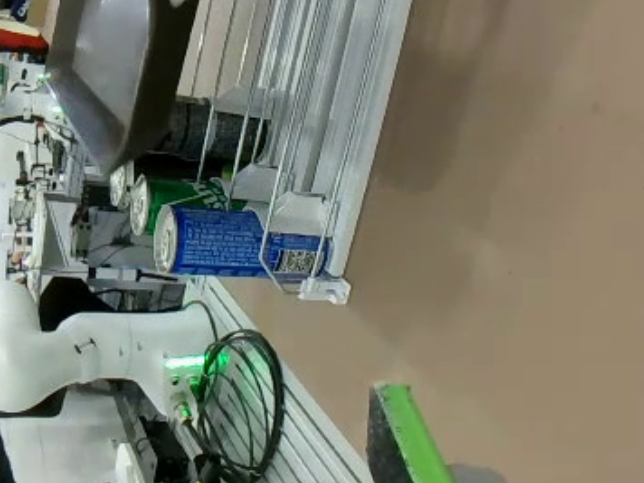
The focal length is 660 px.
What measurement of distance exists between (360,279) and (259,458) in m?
0.519

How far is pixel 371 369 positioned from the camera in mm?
488

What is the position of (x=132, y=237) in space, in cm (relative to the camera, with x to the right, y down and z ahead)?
(-107.8, -2.0, 365.6)

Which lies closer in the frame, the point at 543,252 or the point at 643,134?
the point at 643,134

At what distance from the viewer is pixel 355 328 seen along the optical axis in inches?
20.17

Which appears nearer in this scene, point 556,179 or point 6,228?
point 556,179

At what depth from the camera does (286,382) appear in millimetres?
896

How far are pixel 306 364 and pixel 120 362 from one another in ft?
1.779

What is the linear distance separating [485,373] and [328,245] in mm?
187

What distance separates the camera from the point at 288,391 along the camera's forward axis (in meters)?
0.888

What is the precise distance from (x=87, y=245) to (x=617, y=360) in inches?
143.22

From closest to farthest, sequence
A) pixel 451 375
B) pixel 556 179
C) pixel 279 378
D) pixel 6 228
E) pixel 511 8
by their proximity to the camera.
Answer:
pixel 556 179, pixel 511 8, pixel 451 375, pixel 279 378, pixel 6 228

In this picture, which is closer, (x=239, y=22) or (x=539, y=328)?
(x=539, y=328)

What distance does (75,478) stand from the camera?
320.1 centimetres

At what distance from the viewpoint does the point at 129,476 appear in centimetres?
128.8

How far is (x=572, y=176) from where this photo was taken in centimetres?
34.3

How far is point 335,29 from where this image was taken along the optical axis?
550mm

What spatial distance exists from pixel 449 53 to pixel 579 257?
0.174 meters

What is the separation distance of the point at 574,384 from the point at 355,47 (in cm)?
32.0

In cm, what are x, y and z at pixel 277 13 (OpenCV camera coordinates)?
(-4.2, -23.4, 64.7)

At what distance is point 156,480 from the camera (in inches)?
46.15

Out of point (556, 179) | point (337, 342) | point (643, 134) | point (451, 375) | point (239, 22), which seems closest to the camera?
point (643, 134)

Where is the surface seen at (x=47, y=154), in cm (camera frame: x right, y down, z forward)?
(-135.9, -43.6, 306.1)
